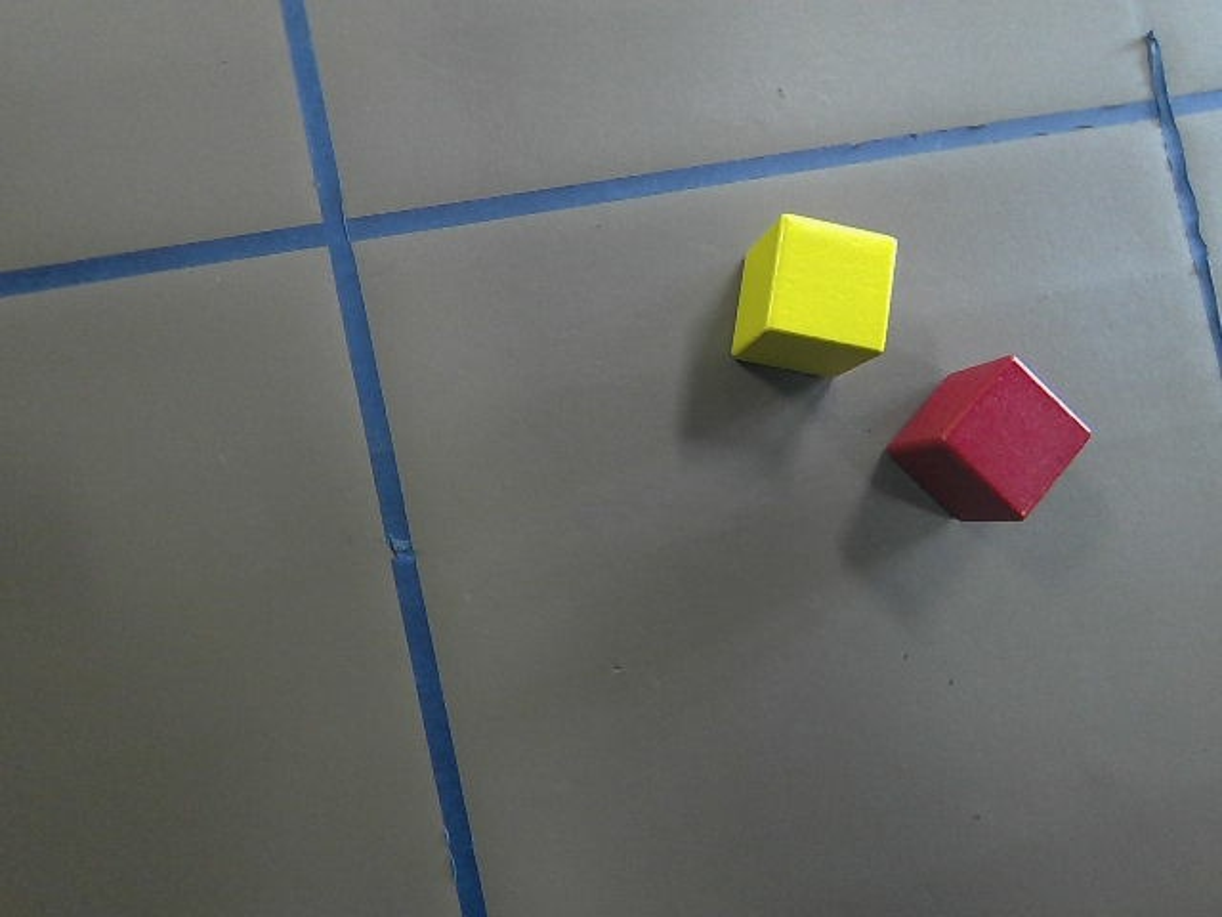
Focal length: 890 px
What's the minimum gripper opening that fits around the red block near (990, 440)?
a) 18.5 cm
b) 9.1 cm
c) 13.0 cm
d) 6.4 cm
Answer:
d) 6.4 cm
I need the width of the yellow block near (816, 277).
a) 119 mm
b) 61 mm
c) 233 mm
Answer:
b) 61 mm
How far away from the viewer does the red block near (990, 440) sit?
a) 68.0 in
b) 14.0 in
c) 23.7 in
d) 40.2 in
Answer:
b) 14.0 in
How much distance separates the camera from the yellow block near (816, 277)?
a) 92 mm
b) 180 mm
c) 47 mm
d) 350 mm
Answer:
d) 350 mm
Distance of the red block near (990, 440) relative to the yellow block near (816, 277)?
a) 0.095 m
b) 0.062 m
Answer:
a) 0.095 m
